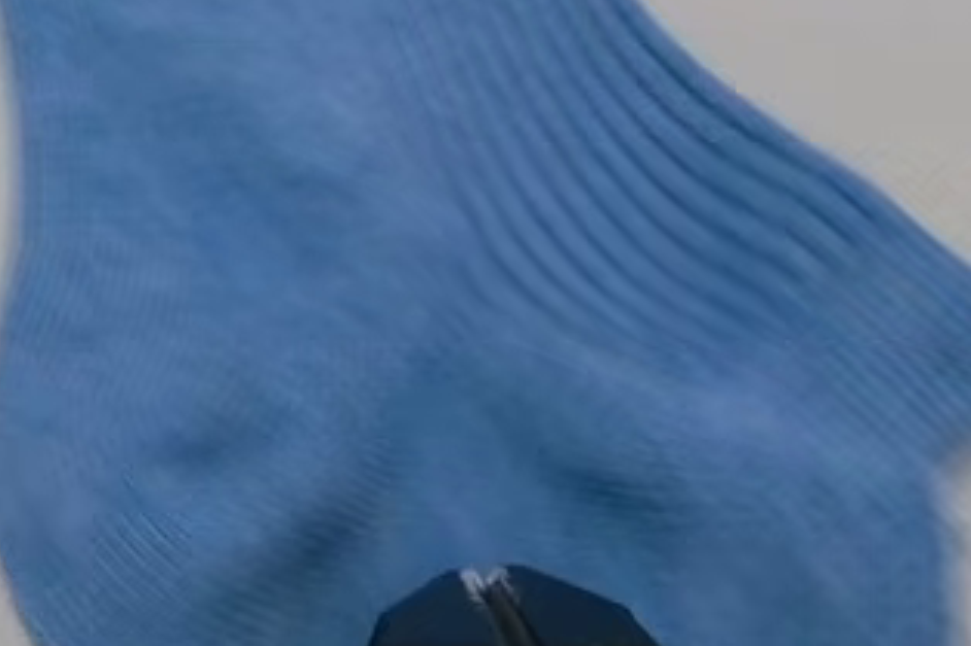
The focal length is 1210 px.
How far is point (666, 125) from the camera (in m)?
0.13
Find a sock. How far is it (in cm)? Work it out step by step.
Pixel: (412, 273)
Opposite edges: (12, 265), (946, 255)
Size in pixels = sqrt((946 - 12)**2 + (265 - 255)**2) = 934 px
Physical size ~ 9.4 cm
Depth = focal length * physical size / size in pixels = 1210 * 9.4 / 934 = 12.2 cm
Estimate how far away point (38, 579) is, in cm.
9.8
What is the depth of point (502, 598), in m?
0.09
